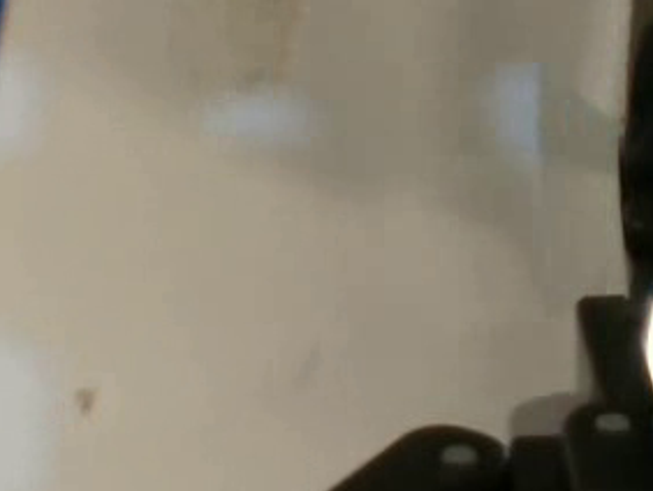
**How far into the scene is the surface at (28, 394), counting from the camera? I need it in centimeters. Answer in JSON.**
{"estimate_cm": 24.3}

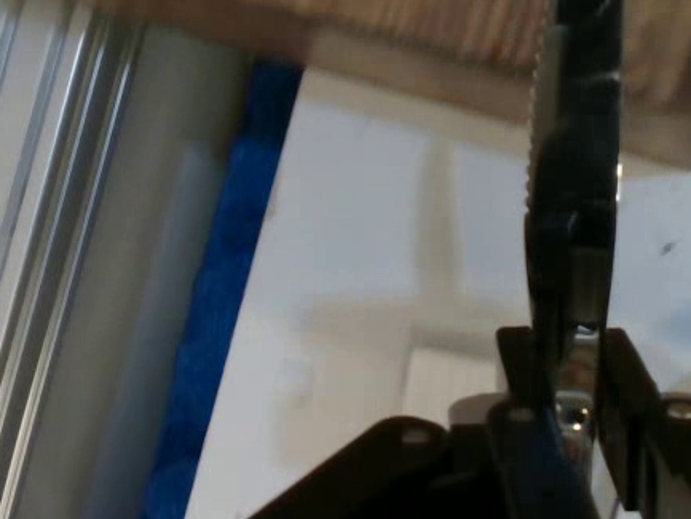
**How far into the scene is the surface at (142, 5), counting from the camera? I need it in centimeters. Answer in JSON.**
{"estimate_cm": 44.6}

